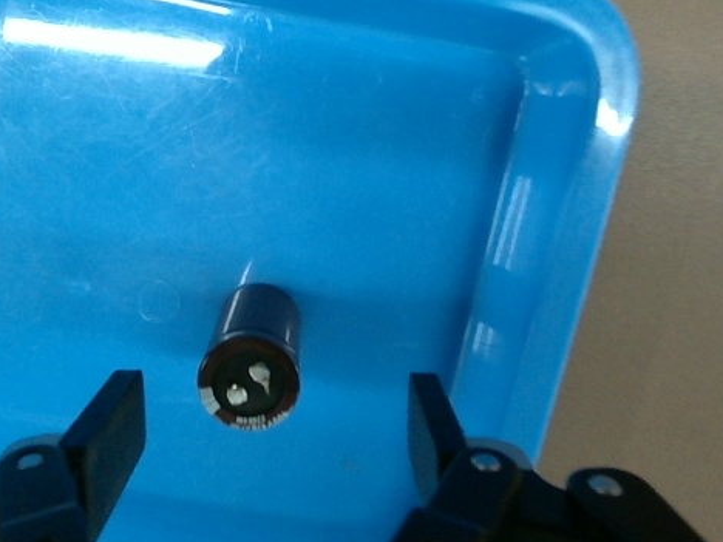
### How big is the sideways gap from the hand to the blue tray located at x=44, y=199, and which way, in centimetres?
8.4 centimetres to the left.

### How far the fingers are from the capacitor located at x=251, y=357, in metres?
0.018 metres.

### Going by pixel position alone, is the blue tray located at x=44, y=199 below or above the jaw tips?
Above.

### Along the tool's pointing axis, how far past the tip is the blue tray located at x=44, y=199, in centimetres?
5.0 centimetres.

